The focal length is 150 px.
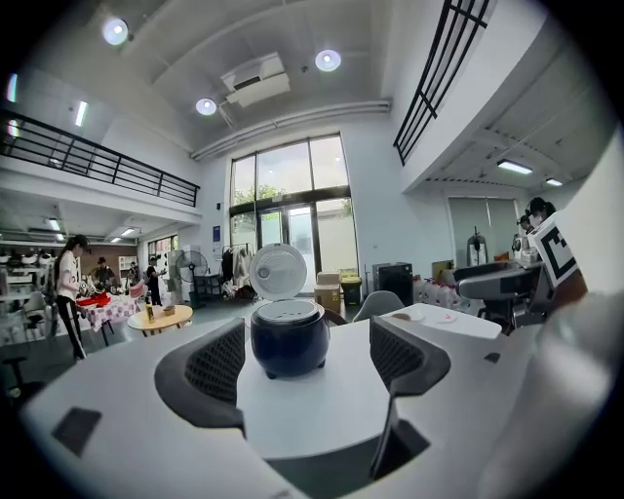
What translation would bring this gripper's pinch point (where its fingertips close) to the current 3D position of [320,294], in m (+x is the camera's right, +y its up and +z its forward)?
(0.178, -0.869, 2.715)

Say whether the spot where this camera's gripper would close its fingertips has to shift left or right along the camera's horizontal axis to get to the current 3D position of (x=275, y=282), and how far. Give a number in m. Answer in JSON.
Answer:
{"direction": "left", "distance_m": 0.178}

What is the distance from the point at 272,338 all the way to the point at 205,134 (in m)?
6.76

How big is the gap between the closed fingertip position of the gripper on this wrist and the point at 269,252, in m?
0.63

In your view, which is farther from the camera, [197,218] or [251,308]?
[197,218]

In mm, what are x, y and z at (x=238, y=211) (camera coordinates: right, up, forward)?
(-2281, 1133, 4352)

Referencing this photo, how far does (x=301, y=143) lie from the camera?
4.09 meters

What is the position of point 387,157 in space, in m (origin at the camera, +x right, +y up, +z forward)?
(2.021, 2.386, 3.301)

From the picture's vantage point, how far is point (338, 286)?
293.4 cm

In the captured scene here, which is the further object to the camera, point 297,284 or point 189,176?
point 189,176

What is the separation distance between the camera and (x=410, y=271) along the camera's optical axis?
2.36 m

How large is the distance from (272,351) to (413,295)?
3.46 meters

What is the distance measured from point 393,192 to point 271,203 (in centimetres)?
328.9

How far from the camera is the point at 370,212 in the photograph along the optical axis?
133.53 inches

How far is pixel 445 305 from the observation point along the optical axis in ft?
6.95

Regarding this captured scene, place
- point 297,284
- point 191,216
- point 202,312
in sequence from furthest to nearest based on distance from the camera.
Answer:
point 191,216
point 202,312
point 297,284

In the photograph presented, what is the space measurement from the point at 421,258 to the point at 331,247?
229.6 centimetres

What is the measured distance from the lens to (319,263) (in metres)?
3.83

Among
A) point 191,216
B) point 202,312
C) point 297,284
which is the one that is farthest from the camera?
point 191,216

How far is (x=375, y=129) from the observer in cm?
336.3

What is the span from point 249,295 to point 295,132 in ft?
15.94

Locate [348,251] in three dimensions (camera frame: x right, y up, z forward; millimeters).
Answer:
(968, -107, 3736)

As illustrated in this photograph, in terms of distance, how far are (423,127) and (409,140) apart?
735 mm

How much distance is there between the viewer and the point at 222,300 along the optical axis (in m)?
3.90

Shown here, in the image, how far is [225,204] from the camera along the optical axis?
4245mm

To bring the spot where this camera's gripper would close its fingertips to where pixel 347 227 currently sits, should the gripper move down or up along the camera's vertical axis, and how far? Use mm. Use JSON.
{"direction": "up", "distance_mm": 578}
